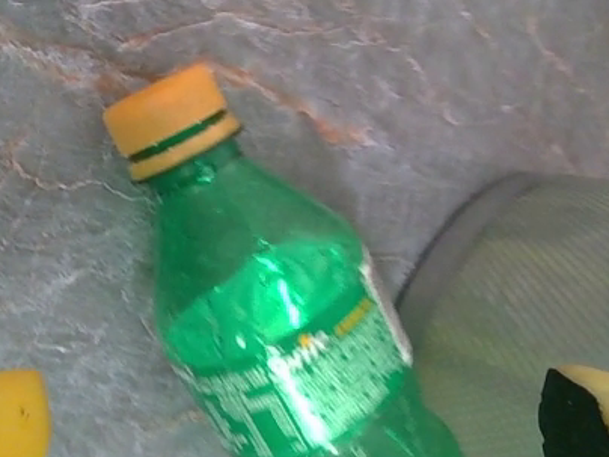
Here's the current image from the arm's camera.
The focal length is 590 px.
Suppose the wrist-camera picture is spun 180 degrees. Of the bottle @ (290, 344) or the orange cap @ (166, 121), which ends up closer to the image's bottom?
the orange cap
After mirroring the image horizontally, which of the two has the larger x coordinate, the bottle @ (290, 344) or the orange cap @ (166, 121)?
the orange cap
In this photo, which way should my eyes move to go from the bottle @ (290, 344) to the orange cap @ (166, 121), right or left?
left
